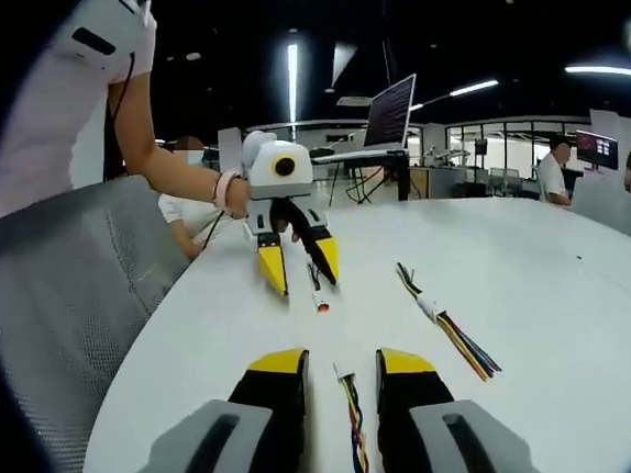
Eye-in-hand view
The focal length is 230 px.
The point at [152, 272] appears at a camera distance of 24.7 cm.
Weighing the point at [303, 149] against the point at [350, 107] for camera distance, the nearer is the point at [303, 149].
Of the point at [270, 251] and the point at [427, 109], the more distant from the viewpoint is the point at [427, 109].
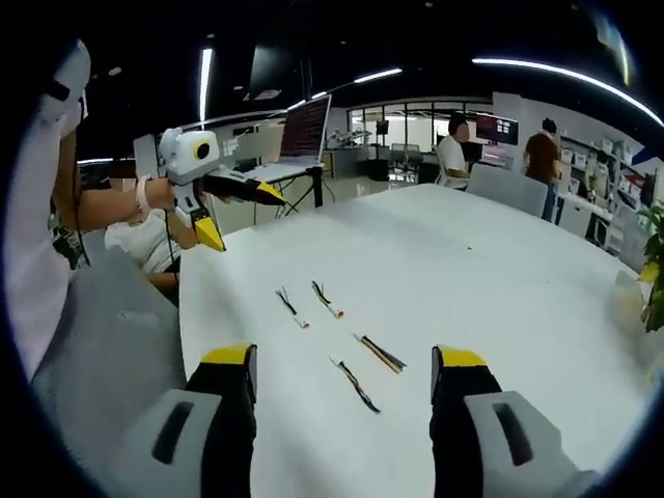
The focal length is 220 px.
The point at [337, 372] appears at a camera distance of 22.4 cm.
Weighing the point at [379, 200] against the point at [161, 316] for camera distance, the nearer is the point at [161, 316].
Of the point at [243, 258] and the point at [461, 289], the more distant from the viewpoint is the point at [243, 258].
